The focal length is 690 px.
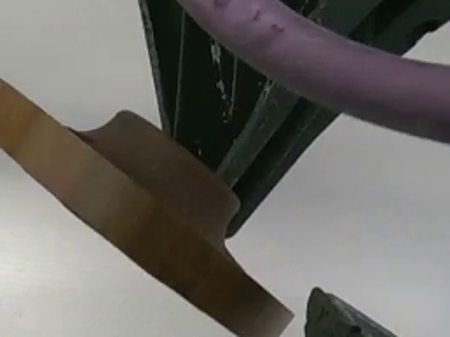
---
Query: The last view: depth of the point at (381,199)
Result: It's 56.9 cm away.
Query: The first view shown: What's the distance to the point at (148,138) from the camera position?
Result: 17.4 cm, roughly.
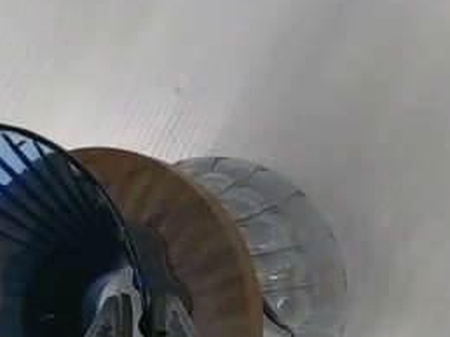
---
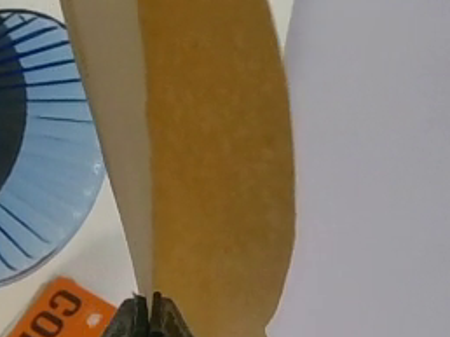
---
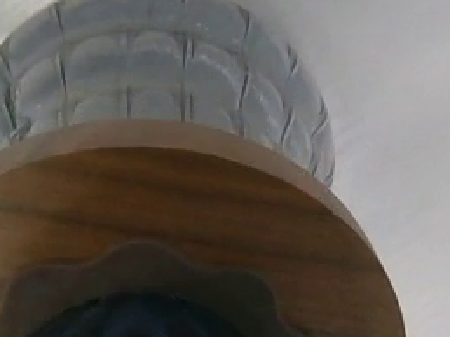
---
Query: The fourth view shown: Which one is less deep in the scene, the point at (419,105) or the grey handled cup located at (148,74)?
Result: The grey handled cup located at (148,74), I think.
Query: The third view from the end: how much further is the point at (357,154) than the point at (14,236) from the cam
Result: Estimated 9.0 cm.
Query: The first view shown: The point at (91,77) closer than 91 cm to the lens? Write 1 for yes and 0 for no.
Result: 1
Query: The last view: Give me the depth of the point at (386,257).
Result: The camera is 23.9 cm from the point at (386,257).
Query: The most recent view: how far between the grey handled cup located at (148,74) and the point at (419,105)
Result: They're about 10.6 cm apart.
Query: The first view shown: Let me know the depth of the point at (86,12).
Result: It's 59.1 cm away.
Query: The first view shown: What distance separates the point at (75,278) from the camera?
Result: Looks like 46.9 cm.
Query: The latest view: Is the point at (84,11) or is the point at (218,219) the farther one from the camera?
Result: That would be the point at (84,11).
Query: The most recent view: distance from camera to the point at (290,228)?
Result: Approximately 11.0 cm.
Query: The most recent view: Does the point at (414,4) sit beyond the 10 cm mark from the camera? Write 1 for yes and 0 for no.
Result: 1
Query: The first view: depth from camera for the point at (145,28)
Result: Close to 19.3 cm.
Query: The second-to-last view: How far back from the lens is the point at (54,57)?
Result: 25.0 cm.
